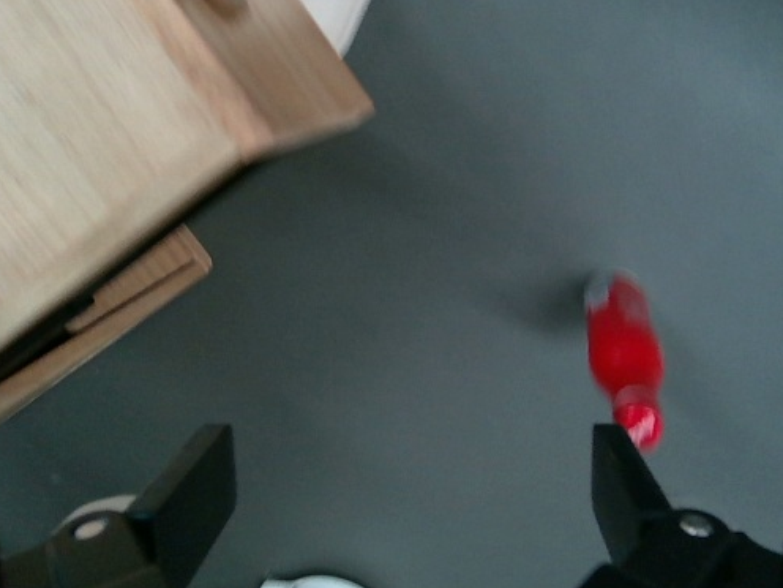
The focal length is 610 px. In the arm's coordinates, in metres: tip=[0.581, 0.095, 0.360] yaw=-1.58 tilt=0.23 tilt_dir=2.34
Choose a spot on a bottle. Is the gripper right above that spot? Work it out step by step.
Bottle: at (624, 351)
Going straight down, the gripper lands at: (507, 162)
Error right in the picture ≈ 0.088 m
Error up in the picture ≈ -0.105 m
Picture right, in the arm's axes = (cos(yaw), sin(yaw)) = (cos(-1.58), sin(-1.58)) = (-0.009, -1.000)
Picture up, in the arm's axes = (-sin(yaw), cos(yaw)) = (1.000, -0.009)
Move = error right × picture right + error up × picture up = 0.088 × (-0.009, -1.000) + (-0.105) × (1.000, -0.009) = (-0.106, -0.087) m
Target = tip + move = (0.581, 0.095) + (-0.106, -0.087) = (0.475, 0.008) m
Length of the move = √((-0.106)² + (-0.087)²) = 0.137 m
Lined up (within 0.02 m)? 0.137 ≥ 0.02, so no
